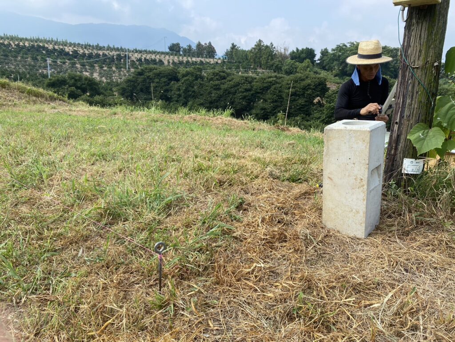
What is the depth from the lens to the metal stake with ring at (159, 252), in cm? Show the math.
Edges: (164, 241), (158, 293)
Physical size across the line of sight ≈ 26.9 cm
Size in the image = sqrt((164 - 158)^2 + (293 - 241)^2) = 52 px
Focal length ≈ 330 px
Depth = focal length * physical size / size in the image = 330 * 26.9 / 52 = 170.7 cm
